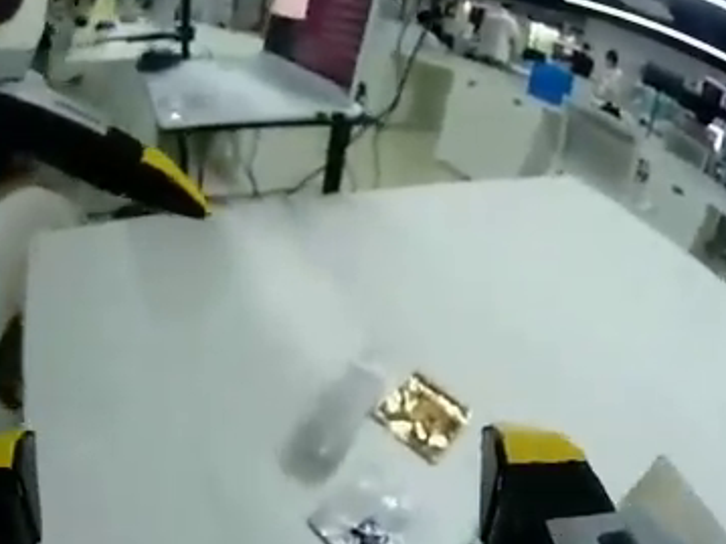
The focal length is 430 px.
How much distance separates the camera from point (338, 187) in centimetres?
77.0

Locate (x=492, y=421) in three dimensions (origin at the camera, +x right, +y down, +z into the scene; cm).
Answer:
(11.1, 12.2, 33.0)

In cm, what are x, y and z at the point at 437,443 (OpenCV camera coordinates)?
(6.1, 12.7, 30.2)

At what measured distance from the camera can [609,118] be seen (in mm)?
1594

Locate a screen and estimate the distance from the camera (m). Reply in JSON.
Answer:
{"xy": [330, 13], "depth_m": 0.528}

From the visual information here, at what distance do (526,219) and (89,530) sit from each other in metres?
0.718

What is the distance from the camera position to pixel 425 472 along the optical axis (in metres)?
0.280

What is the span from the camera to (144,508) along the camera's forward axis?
0.206 metres

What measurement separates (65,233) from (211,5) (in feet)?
15.757

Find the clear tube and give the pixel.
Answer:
[330, 417]

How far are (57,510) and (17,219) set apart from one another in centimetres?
56.8

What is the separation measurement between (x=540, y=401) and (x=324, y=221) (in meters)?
0.337

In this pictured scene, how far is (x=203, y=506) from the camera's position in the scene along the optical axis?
22.1 centimetres

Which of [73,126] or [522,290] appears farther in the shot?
[522,290]

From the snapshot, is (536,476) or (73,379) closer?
(536,476)

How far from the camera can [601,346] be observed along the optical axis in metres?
0.444

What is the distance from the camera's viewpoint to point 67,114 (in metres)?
0.162

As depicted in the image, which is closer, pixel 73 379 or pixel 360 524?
pixel 360 524

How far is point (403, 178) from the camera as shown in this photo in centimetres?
262.8
